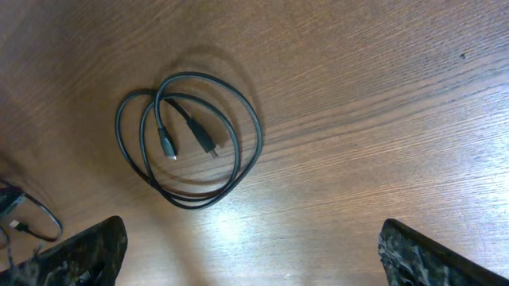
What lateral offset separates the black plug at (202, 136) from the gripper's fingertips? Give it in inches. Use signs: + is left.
+2.2
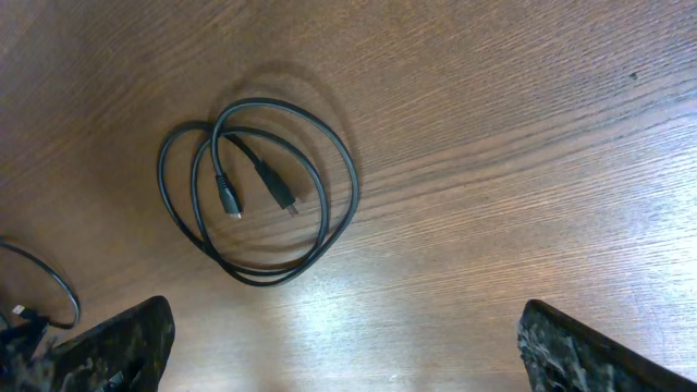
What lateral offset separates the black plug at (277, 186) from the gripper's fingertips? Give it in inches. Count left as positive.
+2.2
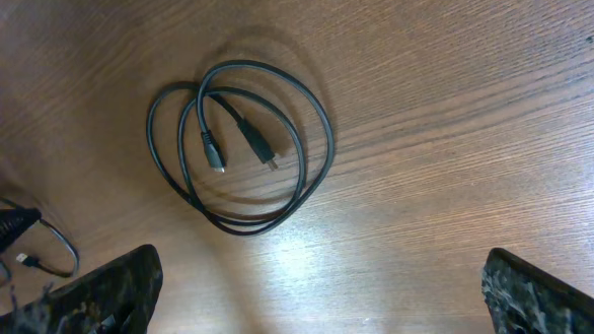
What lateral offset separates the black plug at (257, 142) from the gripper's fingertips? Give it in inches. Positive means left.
+2.2
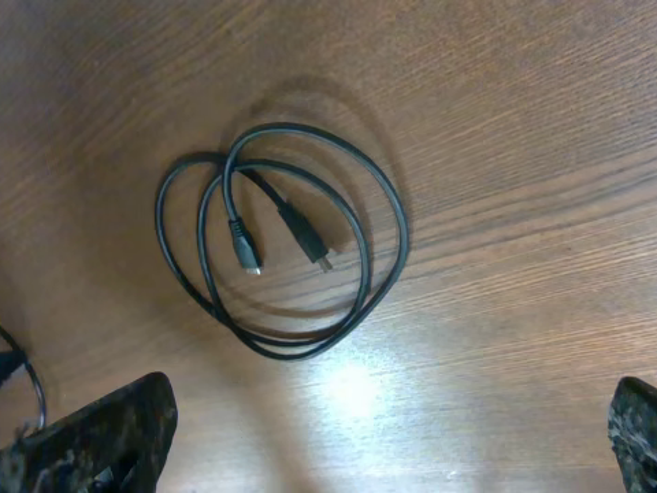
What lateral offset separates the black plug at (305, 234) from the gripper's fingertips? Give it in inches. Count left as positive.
+2.2
